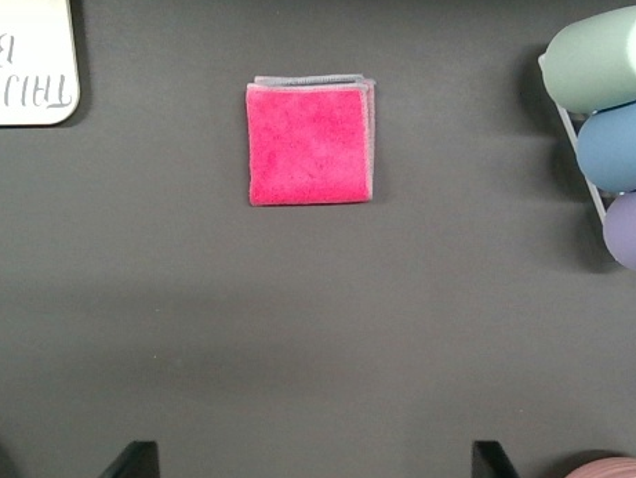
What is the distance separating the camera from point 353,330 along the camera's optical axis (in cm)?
56.8

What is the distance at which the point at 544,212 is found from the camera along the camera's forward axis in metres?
0.538

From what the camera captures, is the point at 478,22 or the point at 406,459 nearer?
the point at 478,22

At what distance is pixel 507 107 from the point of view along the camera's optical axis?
1.720ft

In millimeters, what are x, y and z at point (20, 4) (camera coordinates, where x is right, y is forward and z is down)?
(-284, 532, -223)

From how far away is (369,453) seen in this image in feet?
1.934

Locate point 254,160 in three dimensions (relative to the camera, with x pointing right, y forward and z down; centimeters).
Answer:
(-6.1, 52.9, -7.5)

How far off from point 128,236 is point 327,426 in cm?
29.7

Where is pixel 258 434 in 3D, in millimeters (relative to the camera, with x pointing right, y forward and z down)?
(-67, 592, 220)

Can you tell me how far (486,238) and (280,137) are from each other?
0.759 feet

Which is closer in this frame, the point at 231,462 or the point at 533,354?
the point at 533,354

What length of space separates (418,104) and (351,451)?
1.253ft

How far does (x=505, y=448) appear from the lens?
1.904ft

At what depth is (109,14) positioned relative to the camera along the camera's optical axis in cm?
53.2

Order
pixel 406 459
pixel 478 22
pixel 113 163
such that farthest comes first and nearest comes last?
1. pixel 406 459
2. pixel 113 163
3. pixel 478 22

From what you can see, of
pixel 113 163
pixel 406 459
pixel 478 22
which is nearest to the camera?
pixel 478 22

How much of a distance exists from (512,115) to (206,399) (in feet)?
1.446

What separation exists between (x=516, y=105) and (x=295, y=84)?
21.7 cm

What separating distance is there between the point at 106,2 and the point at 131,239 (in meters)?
0.230

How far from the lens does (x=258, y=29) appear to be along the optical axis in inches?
20.71

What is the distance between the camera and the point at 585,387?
565mm

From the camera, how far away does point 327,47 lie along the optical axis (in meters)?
0.525

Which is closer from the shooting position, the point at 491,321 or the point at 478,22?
the point at 478,22
